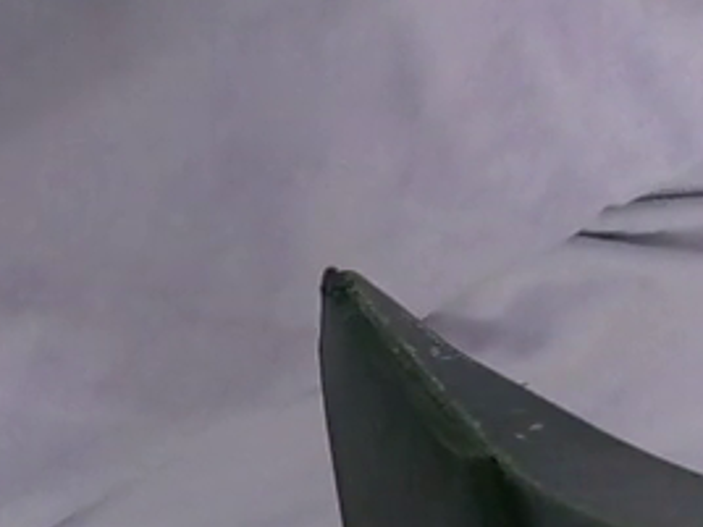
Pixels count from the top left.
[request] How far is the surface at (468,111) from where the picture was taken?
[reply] 268 millimetres.
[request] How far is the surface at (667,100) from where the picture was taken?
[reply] 291 millimetres.
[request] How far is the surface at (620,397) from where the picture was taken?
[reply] 324 millimetres.
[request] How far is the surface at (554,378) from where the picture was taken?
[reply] 312 millimetres.
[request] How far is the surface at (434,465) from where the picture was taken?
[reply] 92 millimetres.
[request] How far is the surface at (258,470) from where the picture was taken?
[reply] 286 millimetres.
